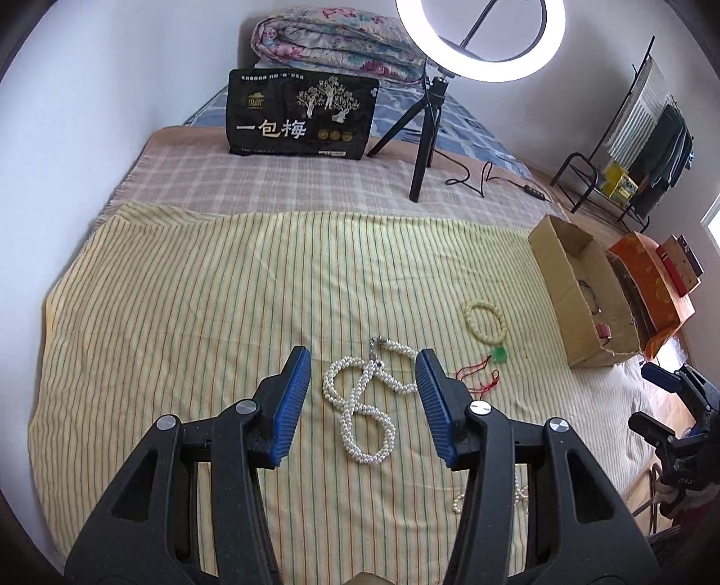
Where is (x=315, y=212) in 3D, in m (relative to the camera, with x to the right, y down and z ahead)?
(-0.057, -0.089, 0.335)

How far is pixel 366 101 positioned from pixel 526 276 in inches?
14.53

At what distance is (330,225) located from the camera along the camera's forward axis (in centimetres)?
33.0

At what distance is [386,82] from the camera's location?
2.956 ft

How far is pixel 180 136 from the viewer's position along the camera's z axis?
0.378 m

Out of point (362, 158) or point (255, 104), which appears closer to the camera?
point (255, 104)

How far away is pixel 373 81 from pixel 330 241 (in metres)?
0.273

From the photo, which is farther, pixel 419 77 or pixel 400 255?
pixel 419 77

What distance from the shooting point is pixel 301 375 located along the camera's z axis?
101mm

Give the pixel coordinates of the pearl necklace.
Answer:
(362, 407)

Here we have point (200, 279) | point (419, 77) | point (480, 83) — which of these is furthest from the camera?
point (480, 83)

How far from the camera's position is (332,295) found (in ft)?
0.897

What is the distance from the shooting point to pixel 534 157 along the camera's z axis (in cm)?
170.5

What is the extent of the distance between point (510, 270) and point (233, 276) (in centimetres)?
36.4

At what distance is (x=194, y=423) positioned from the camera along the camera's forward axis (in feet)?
0.223

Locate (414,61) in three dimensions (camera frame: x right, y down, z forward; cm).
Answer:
(20.8, -87.5, 81.6)

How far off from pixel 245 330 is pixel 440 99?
0.408 m

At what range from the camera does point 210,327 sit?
0.220 m
